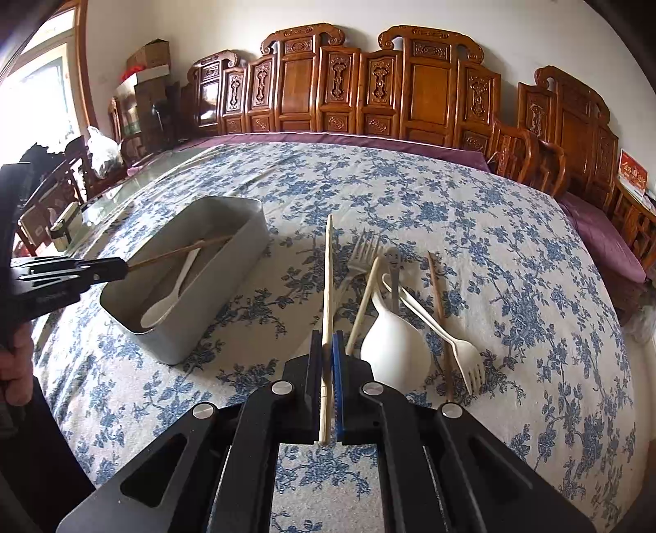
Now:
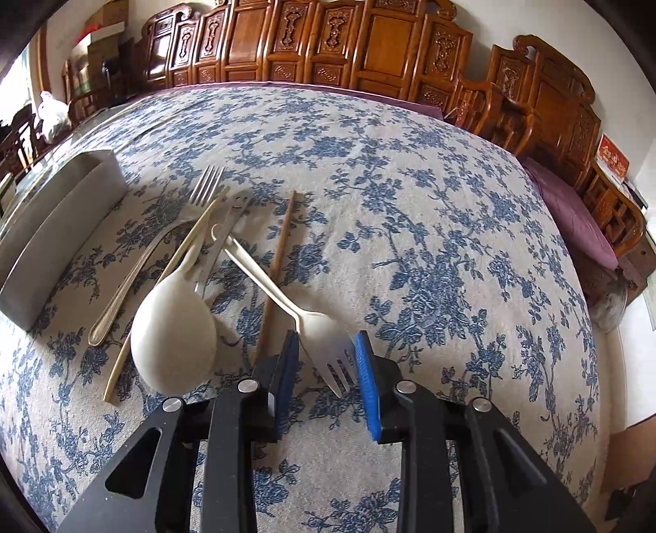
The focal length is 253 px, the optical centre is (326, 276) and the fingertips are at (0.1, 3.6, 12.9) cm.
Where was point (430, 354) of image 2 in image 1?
[529, 351]
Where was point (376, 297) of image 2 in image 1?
[496, 321]
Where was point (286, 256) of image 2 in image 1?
[441, 299]
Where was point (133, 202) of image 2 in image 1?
[284, 251]
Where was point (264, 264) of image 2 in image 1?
[429, 305]
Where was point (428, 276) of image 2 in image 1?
[519, 306]
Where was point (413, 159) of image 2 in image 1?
[489, 218]
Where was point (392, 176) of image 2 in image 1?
[482, 235]
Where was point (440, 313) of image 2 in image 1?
[529, 328]
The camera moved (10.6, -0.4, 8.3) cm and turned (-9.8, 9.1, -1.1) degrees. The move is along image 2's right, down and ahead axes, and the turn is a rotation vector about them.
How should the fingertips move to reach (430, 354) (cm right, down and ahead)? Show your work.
Same point in image 1: (529, 351)
Lens distortion: too large to triangulate
Depth: about 14.1 cm
Right of the camera: about 6.4 cm
Down from the camera: about 4.8 cm
From the fingertips = (right, down, depth) - fingertips = (6.4, 4.8, 14.1) - (0.1, 3.6, 12.9) = (6.3, 1.2, 1.2) cm
Between the fingers? no
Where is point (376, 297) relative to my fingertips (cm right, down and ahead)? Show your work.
Same point in image 1: (496, 321)
Lens distortion: too large to triangulate
Depth: about 16.2 cm
Right of the camera = (x - centre x) * depth / focal length = (376 - 326) * 16.2 / 253 = 3.2 cm
Down from the camera = (y - centre y) * depth / focal length = (297 - 276) * 16.2 / 253 = 1.3 cm
From the fingertips = (right, down, depth) - fingertips = (3.2, 1.3, 16.2) - (0.1, 3.6, 12.9) = (3.1, -2.3, 3.3) cm
Between the fingers? no
